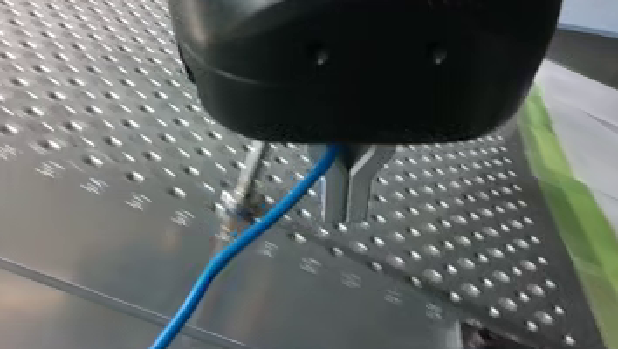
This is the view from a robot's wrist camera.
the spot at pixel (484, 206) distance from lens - 334 mm
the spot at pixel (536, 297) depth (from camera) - 274 mm
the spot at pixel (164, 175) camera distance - 252 mm
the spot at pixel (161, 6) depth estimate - 425 mm
